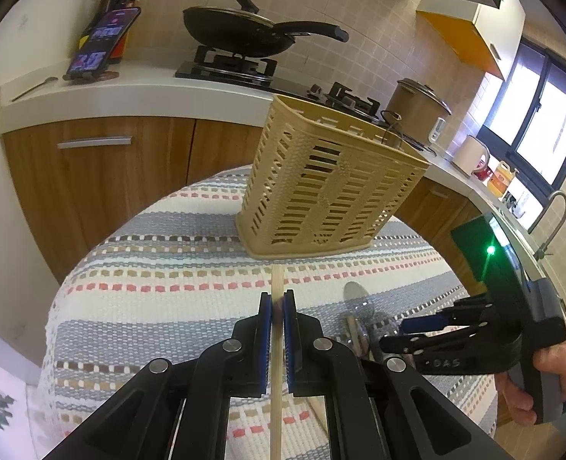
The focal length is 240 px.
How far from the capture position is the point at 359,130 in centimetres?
24.2

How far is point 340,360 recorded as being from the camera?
0.067 meters

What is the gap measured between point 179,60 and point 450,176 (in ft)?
3.297

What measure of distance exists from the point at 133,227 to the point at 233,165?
242 mm

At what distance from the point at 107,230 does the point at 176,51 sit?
675 millimetres

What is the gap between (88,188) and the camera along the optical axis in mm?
321

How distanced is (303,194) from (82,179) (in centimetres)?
39.7

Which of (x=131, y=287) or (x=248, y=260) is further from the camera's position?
(x=248, y=260)

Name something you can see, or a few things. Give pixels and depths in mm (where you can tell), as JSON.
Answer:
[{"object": "beige slotted basket", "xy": [328, 191], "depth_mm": 196}, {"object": "wooden chopstick", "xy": [277, 390], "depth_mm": 104}, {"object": "black frying pan", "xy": [240, 26]}, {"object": "striped woven cloth", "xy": [156, 279], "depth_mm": 181}]

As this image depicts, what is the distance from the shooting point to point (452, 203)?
0.801 metres

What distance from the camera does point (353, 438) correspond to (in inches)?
1.48

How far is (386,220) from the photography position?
0.945 feet

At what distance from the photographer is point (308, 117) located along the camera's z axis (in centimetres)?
20.9

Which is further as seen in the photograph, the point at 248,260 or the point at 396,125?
the point at 396,125

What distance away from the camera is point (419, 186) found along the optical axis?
0.644 meters

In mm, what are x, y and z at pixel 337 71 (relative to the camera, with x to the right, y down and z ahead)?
(245, -707, 854)

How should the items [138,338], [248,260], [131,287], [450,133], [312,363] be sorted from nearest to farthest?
[312,363]
[138,338]
[131,287]
[248,260]
[450,133]

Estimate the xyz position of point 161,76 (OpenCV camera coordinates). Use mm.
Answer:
(-210, -273, 309)
